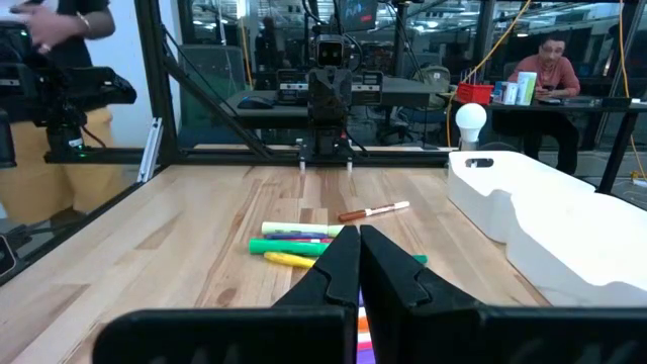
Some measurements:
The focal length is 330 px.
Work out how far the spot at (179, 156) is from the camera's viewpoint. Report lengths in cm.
74.9 cm

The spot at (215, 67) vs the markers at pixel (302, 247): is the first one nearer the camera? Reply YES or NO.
NO

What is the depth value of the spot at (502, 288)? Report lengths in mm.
364 mm

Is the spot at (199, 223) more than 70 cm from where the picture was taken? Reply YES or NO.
NO

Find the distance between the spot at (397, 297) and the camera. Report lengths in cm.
6.3 cm

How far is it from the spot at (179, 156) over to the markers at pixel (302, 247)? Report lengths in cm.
48.0 cm

